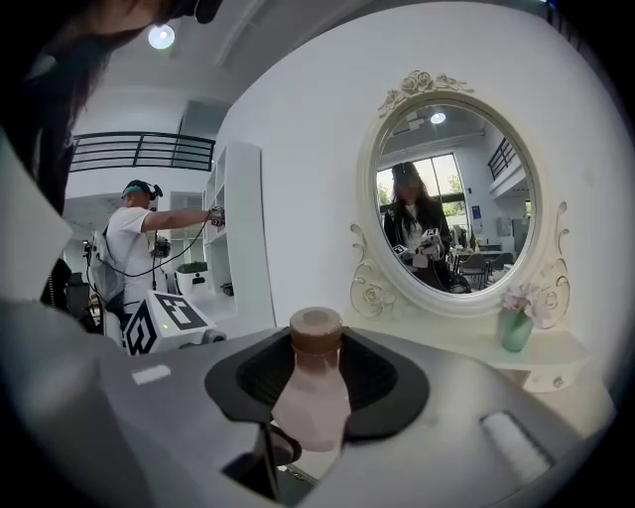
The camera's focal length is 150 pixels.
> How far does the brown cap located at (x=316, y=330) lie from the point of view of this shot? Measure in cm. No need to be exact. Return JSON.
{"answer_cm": 9}
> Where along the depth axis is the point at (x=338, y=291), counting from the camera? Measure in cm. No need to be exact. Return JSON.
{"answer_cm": 55}
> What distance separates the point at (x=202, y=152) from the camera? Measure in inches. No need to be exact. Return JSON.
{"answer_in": 90}
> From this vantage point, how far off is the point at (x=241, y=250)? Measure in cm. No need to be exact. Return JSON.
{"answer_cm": 85}
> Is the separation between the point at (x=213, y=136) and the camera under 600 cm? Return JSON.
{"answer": true}
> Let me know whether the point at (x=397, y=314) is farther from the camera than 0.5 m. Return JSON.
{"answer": false}
